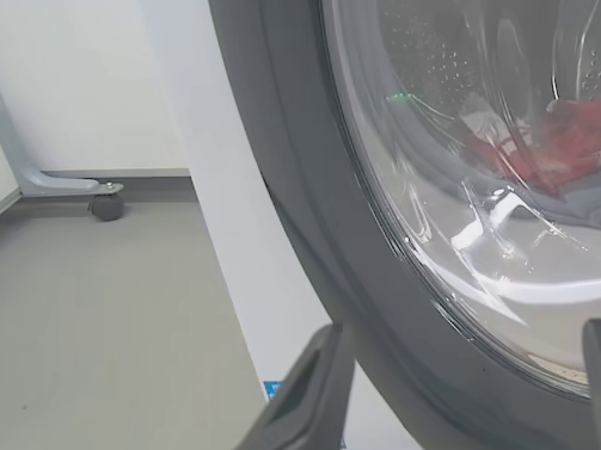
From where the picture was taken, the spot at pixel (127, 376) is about 70.7 cm away.
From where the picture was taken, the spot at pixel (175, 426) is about 64.4 cm away.
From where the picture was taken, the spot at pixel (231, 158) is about 45.7 cm away.
